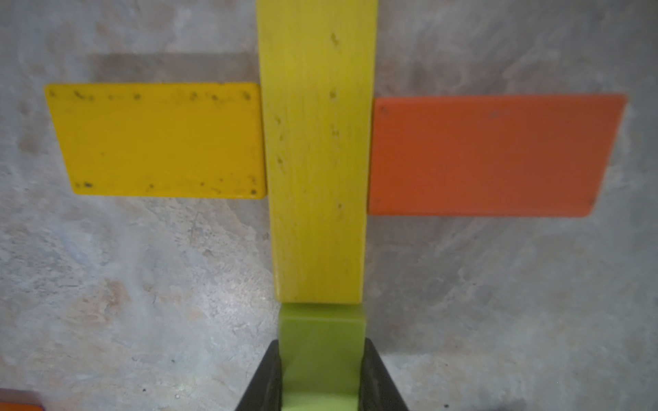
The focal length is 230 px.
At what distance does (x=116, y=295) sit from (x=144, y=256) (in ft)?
0.079

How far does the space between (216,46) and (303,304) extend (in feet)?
0.265

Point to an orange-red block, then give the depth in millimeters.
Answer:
(491, 154), 61 millimeters

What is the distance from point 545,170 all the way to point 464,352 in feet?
0.240

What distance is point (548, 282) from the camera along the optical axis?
0.086 m

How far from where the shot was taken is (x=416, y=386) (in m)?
0.103

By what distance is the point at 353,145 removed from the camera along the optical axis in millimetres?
62

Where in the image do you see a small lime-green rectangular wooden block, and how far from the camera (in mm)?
(322,322), 74 mm

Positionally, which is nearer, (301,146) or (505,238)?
(301,146)

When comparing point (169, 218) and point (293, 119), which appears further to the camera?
point (169, 218)

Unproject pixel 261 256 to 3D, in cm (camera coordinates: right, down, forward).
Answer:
(-2.2, 1.4, 8.9)

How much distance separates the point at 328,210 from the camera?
0.219 feet

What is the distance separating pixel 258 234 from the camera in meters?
0.087

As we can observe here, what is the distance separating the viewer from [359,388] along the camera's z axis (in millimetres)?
81

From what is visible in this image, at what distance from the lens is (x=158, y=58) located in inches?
2.86

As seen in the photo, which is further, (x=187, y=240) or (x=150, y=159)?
(x=187, y=240)

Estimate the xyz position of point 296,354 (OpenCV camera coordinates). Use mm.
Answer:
(-8, 43, 78)

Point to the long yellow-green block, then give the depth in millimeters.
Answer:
[317, 152], 63 millimeters

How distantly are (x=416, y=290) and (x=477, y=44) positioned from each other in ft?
0.256

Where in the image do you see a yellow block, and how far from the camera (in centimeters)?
(157, 140), 6.6 centimeters

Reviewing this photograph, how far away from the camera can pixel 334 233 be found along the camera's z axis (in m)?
0.069
